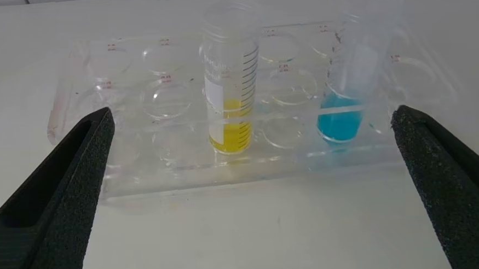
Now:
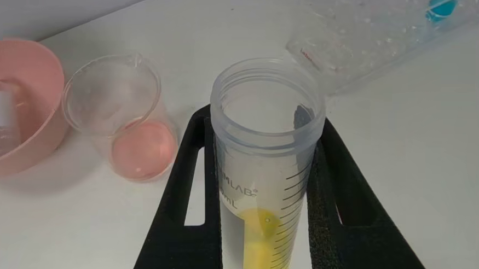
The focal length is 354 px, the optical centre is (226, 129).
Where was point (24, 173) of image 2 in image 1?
out of view
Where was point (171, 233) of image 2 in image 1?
on the gripper
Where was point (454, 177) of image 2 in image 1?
out of view
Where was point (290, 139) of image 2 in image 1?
moved
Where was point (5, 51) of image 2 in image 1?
out of view
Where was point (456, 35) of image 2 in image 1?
[367, 179]
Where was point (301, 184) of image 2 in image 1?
on the gripper
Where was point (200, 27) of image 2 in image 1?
[37, 52]
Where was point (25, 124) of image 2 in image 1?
out of view
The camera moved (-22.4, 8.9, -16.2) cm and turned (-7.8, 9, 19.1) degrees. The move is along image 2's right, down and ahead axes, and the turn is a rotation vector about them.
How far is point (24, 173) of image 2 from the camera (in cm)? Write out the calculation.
Match in image 1: out of view, so can't triangulate
Depth by eye ~ 37.9 cm
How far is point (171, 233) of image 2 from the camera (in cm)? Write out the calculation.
Match in image 1: it moves with the camera, so can't triangulate
Depth by eye ~ 7.7 cm
